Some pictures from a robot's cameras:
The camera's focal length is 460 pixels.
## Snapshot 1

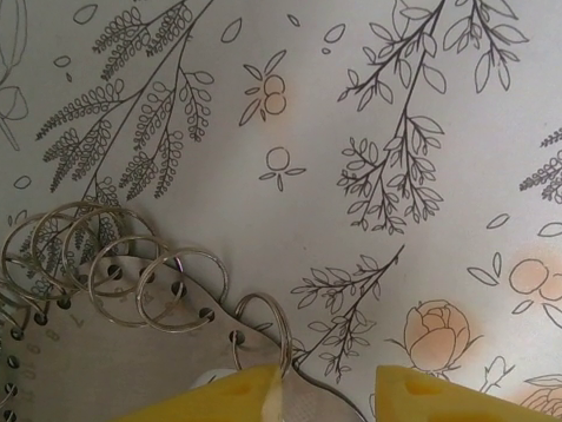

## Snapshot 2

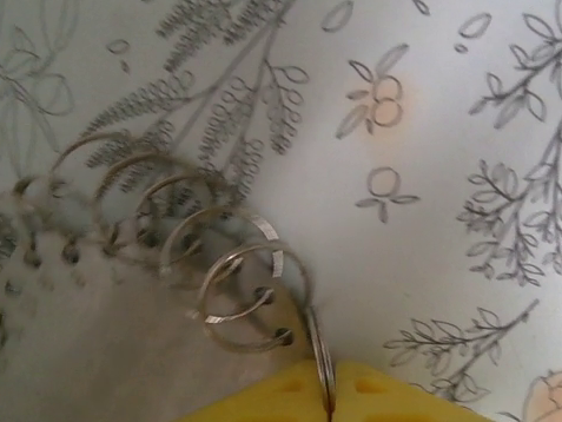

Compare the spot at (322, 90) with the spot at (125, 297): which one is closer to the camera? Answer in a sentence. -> Looking at the spot at (322, 90) and the spot at (125, 297), the camera sits closer to the spot at (322, 90).
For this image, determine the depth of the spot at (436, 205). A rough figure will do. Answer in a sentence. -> The spot at (436, 205) lies at roughly 83 millimeters from the camera.
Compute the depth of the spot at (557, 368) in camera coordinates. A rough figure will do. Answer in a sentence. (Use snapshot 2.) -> By my estimate, the spot at (557, 368) is 82 millimeters from the camera.
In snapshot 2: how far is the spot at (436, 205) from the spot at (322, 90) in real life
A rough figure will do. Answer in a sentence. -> A string stretched from the spot at (322, 90) to the spot at (436, 205) would measure 30 millimeters.
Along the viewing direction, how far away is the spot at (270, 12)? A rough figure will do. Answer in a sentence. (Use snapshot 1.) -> The estimated depth of the spot at (270, 12) from the camera is 103 millimeters.
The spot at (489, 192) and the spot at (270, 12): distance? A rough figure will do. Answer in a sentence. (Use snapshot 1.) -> The spot at (270, 12) lies at a distance from the spot at (489, 192) of about 63 millimeters.
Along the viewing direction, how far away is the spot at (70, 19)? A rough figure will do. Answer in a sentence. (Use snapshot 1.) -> The spot at (70, 19) is at a depth of 116 millimeters.
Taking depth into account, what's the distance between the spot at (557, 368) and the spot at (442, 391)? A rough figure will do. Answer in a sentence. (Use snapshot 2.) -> In the real scene, the spot at (557, 368) and the spot at (442, 391) are separated by 22 millimeters, point to point.
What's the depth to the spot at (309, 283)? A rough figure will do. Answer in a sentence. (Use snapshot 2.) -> Measured from the camera, the spot at (309, 283) is 93 millimeters away.
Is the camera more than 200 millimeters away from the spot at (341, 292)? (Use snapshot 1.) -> No.
